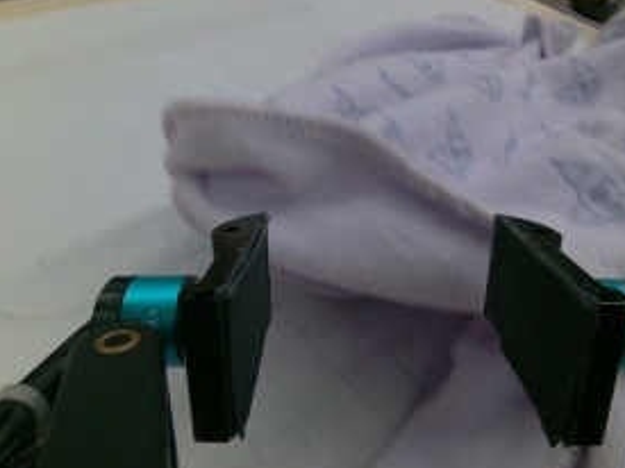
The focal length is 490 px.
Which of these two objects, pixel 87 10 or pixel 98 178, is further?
pixel 87 10

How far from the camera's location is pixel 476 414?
160 millimetres

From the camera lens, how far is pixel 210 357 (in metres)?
0.073

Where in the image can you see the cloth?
(442, 185)

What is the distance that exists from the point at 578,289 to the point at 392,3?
41.2 centimetres

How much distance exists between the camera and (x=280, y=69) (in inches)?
12.45

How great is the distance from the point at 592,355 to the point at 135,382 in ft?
0.201

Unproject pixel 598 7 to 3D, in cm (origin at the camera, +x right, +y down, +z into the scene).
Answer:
(136.4, -107.7, 226.3)

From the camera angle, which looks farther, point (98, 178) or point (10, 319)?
point (98, 178)

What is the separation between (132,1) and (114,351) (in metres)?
0.355

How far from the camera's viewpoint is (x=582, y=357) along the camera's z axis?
2.69 inches

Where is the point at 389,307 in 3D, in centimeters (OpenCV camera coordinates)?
(3.1, 2.9, 19.6)

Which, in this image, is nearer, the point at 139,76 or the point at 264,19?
the point at 139,76

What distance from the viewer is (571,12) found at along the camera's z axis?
89.22 inches

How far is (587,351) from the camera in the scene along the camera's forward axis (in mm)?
68

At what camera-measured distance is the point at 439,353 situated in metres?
0.184

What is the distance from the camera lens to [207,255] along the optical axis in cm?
20.3

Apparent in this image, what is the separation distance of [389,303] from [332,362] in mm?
36
